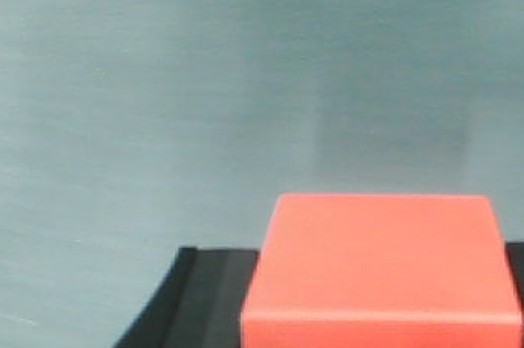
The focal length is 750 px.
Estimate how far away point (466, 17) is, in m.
0.17
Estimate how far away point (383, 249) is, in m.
0.10
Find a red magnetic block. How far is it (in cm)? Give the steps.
Pixel: (381, 315)
Opposite edges: (242, 338), (521, 338)
Size in pixels = 521 - 242 = 279 px
Actual size ≈ 3.4 cm
Distance from the camera = focal length · actual size / size in pixels = 750 · 3.4 / 279 = 9.1 cm
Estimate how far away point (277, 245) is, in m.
0.11
